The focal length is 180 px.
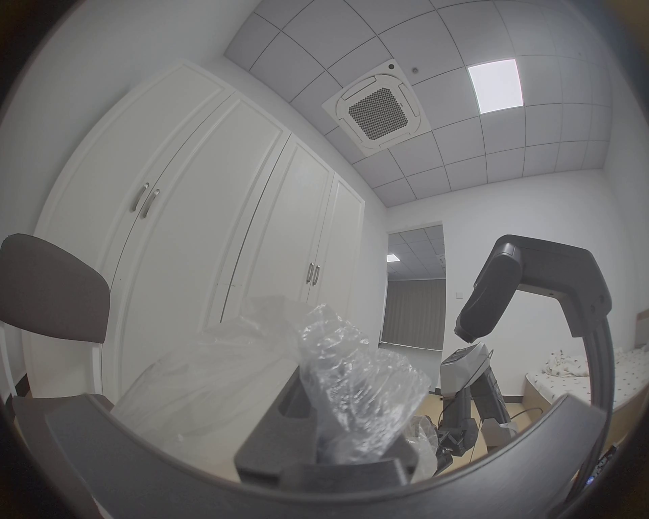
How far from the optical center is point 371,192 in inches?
110.04

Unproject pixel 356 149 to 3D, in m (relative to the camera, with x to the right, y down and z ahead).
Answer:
(0.442, -1.507, 2.119)

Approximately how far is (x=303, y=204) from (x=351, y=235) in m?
0.435

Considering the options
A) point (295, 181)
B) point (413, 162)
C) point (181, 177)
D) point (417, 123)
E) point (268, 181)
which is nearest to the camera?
point (181, 177)

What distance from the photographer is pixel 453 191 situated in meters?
2.296

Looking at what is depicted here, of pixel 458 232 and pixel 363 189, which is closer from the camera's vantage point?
pixel 458 232

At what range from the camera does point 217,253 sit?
1.938ft

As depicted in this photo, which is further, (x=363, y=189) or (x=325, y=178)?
(x=363, y=189)

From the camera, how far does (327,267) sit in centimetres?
101.0

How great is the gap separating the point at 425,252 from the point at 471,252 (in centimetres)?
263.1

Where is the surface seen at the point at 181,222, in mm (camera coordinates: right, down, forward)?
(-498, -133, 501)

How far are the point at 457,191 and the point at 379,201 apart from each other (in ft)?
4.398

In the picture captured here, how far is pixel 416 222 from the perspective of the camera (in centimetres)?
264.7

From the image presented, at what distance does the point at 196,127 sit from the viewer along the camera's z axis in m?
0.518

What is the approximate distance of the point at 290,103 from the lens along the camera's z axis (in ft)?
5.303

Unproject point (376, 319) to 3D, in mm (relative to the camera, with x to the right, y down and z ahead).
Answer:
(798, 897, 2526)

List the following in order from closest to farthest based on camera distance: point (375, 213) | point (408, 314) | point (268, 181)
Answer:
point (268, 181), point (375, 213), point (408, 314)

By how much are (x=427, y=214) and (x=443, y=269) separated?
11.579 ft

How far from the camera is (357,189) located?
8.051 feet

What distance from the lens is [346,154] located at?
225.8 cm

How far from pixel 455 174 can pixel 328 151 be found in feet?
6.065

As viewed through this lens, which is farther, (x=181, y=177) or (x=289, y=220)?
(x=289, y=220)

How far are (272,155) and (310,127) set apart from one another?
5.096 feet
